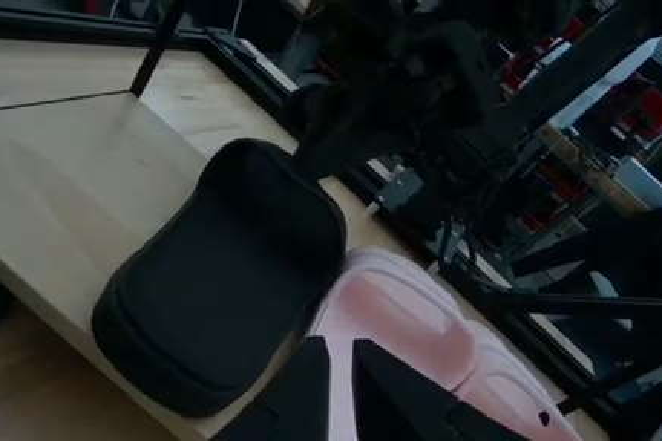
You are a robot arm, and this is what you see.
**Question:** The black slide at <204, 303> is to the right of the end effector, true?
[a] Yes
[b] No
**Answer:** [b] No

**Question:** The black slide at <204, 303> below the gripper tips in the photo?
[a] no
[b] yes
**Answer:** [a] no

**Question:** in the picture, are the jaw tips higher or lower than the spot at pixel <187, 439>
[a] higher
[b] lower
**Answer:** [a] higher

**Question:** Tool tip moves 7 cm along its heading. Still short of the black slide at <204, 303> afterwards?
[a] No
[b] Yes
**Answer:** [b] Yes

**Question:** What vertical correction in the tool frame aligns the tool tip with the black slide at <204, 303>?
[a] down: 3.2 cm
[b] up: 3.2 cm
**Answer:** [a] down: 3.2 cm

